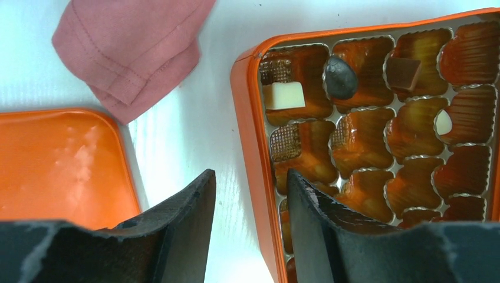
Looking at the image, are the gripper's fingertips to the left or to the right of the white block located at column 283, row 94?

left

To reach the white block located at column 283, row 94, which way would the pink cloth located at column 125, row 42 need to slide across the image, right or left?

right

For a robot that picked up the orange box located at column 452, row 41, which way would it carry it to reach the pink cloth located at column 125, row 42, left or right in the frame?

left

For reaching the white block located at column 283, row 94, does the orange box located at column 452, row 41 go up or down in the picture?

down

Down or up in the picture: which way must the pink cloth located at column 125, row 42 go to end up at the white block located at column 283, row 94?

down

